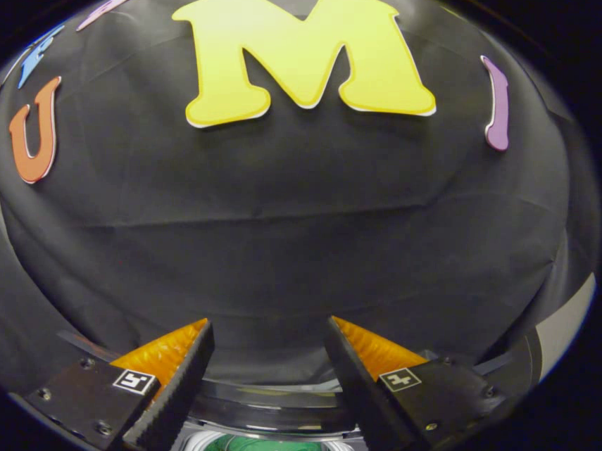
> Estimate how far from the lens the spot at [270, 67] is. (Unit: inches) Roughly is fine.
9 in.
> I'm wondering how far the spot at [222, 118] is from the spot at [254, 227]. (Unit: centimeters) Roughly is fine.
20 cm.
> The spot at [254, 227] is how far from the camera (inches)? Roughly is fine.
14 in.
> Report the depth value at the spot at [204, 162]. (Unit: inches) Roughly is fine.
12 in.
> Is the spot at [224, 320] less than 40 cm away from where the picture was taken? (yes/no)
No.
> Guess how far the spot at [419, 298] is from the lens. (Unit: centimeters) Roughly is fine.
50 cm.
